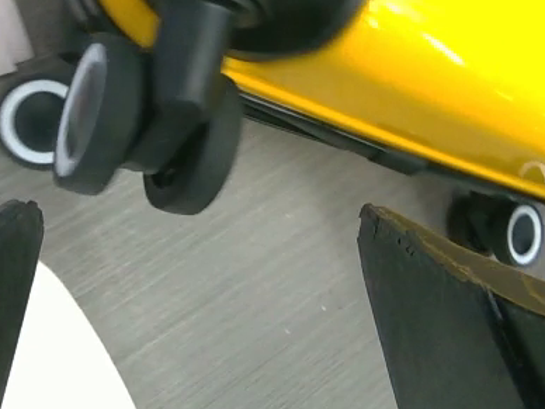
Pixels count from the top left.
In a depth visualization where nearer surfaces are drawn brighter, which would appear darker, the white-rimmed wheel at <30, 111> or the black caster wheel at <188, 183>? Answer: The white-rimmed wheel.
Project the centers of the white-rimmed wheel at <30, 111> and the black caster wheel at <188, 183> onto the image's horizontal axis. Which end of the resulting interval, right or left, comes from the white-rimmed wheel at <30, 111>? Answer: Left.
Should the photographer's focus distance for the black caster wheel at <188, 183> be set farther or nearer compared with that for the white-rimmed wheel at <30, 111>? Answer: Nearer.
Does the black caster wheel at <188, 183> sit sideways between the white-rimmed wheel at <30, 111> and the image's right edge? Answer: Yes.
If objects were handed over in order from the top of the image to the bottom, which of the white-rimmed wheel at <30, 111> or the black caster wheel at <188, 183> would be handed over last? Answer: The black caster wheel.
